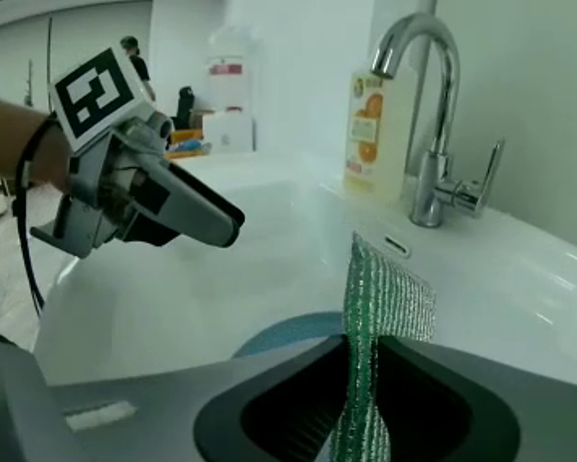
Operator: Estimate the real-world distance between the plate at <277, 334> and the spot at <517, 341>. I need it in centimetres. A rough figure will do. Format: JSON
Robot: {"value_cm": 27}
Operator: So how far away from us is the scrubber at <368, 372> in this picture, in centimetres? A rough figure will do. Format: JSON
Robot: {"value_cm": 10}
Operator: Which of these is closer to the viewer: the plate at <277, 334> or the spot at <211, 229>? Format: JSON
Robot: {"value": "spot at <211, 229>"}
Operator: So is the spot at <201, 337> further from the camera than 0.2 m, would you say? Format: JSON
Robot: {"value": true}
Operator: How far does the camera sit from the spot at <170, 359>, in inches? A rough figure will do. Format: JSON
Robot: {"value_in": 12}
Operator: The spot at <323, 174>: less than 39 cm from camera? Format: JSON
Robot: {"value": false}
